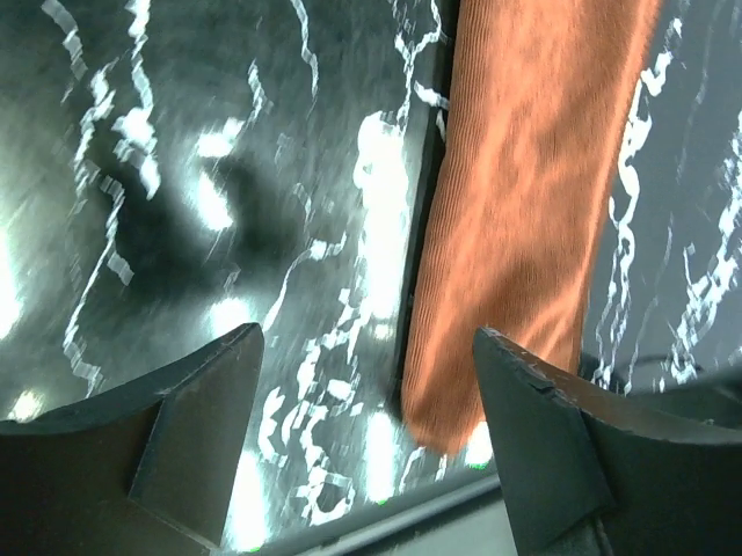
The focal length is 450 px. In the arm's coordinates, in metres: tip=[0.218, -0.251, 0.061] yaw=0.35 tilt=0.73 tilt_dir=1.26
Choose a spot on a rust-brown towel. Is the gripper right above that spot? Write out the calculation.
Rust-brown towel: pixel (547, 68)
Going straight down, the gripper lands at: (307, 291)
Error right in the image ≈ 0.117 m
Error up in the image ≈ 0.096 m
Image right, in the arm's axes = (cos(yaw), sin(yaw)) = (cos(0.35), sin(0.35)) = (0.939, 0.343)
Image up, in the arm's axes = (-sin(yaw), cos(yaw)) = (-0.343, 0.939)
Move = error right × image right + error up × image up = 0.117 × (0.939, 0.343) + 0.096 × (-0.343, 0.939) = (0.077, 0.130) m
New position = tip + move = (0.218, -0.251) + (0.077, 0.130) = (0.295, -0.121) m
Distance to move = √(0.077² + 0.130²) = 0.151 m
Lined up (within 0.02 m)? 0.151 ≥ 0.02, so no
